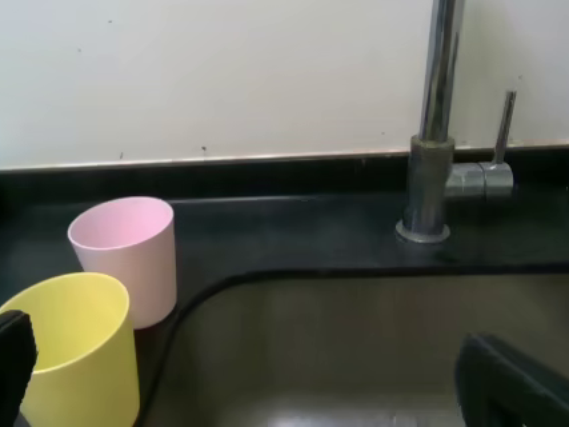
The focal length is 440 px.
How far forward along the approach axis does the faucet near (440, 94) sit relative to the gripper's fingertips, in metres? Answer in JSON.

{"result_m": 0.301}

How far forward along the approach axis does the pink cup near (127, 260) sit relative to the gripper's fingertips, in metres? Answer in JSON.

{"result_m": 0.166}

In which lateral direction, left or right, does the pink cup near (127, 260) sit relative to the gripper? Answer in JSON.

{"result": "left"}

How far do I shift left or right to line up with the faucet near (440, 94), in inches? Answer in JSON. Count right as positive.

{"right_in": 6.4}

